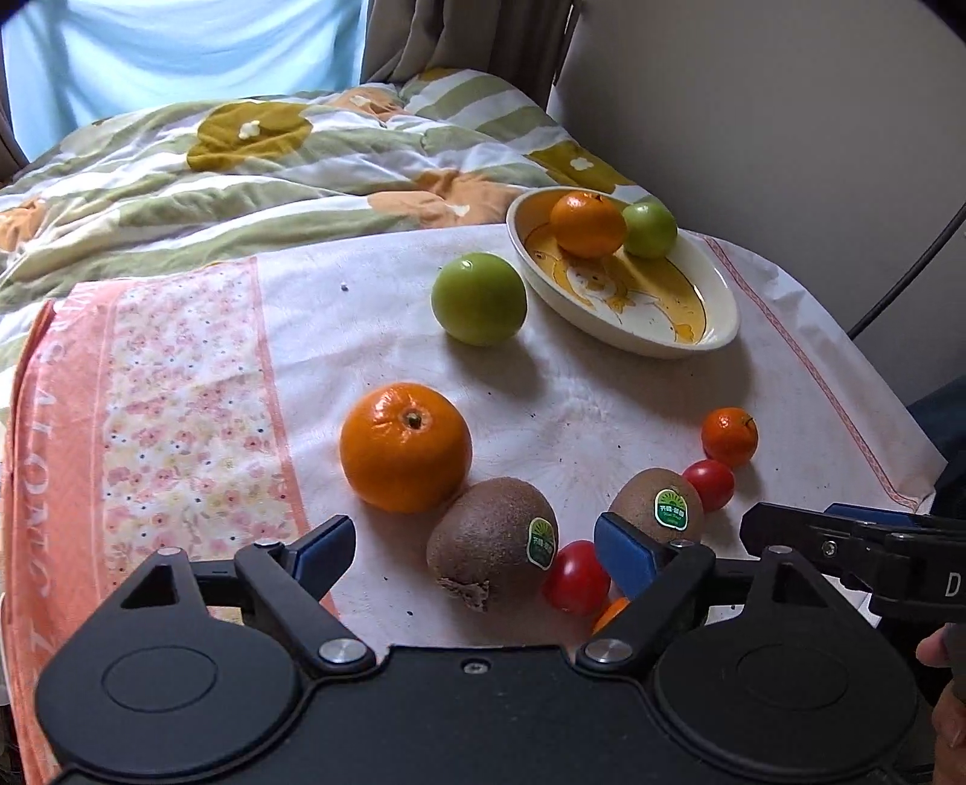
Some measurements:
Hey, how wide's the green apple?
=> ~5.6 cm.
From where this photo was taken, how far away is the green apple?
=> ~24.5 cm.
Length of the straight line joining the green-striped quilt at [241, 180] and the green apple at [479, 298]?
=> ~64.1 cm.
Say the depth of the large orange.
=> ~18.0 cm.
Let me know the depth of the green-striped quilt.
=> ~61.2 cm.
